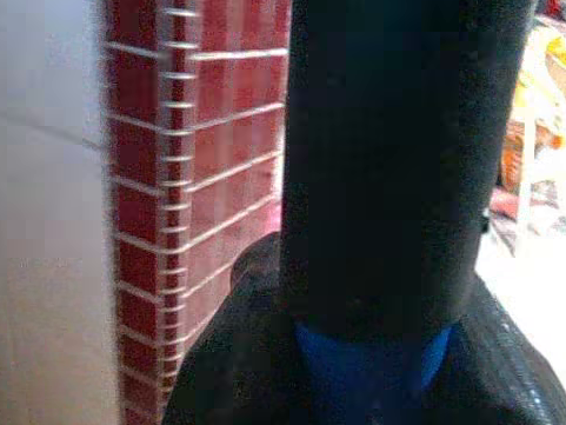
Work out how far the plain grey-white wall at (14, 192) is from the camera's viewpoint. Roughly is fine. Reply in plain English.
The estimated depth of the plain grey-white wall at (14, 192) from the camera is 477 millimetres.
Say the depth of the spot at pixel (310, 344). Roughly is fine. Reply in plain English.
Seen from the camera, the spot at pixel (310, 344) lies at a depth of 61 millimetres.
Between the spot at pixel (310, 344) and the plain grey-white wall at (14, 192), what's the distance? Roughly is fine. Reply in plain English.
The direct distance between the spot at pixel (310, 344) and the plain grey-white wall at (14, 192) works out to 493 millimetres.
The spot at pixel (64, 260) is how far from the camera? Roughly is fine. Reply in plain English.
The spot at pixel (64, 260) sits 471 millimetres from the camera.
